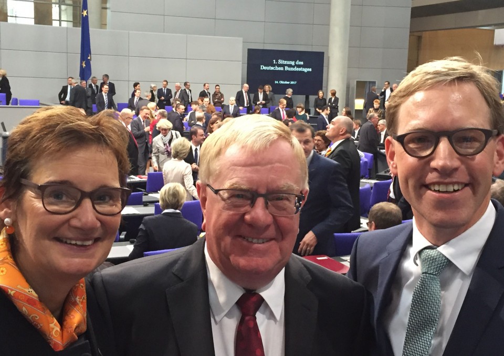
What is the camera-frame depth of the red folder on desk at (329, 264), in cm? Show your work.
Edge pixels: (305, 256), (345, 274)
Physical span across the view: about 33.3 cm
Span in pixels = sqrt((345 - 305)^2 + (274 - 256)^2) = 44 px
Focal length: about 530 px
Distance = focal length * physical span / span in pixels = 530 * 33.3 / 44 = 401.1 cm
